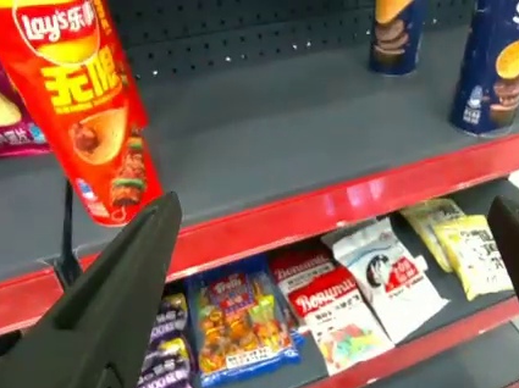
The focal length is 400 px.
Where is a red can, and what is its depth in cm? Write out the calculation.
Position in the image: (82, 104)
Edges: (33, 118), (127, 64)
Size in pixels = sqrt((127 - 33)**2 + (118 - 64)**2) = 108 px
Actual size ~ 7.4 cm
Depth = focal length * actual size / size in pixels = 400 * 7.4 / 108 = 27.4 cm
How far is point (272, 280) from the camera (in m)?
0.763
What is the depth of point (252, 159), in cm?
38.8
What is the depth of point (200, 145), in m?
0.411
